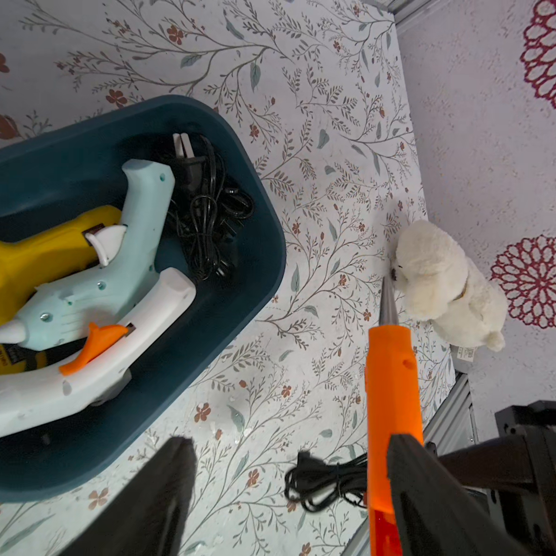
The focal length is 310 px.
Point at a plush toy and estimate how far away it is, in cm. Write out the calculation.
Position in the image: (443, 284)
Edge pixels: (397, 242), (500, 350)
Apparent size = sqrt((500 - 397)**2 + (350 - 242)**2) = 149 px
Actual size ~ 23.9 cm
Distance = focal length * actual size / apparent size = 310 * 23.9 / 149 = 49.7 cm
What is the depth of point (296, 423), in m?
0.362
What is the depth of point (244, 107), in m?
0.329
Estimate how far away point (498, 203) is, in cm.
60.2
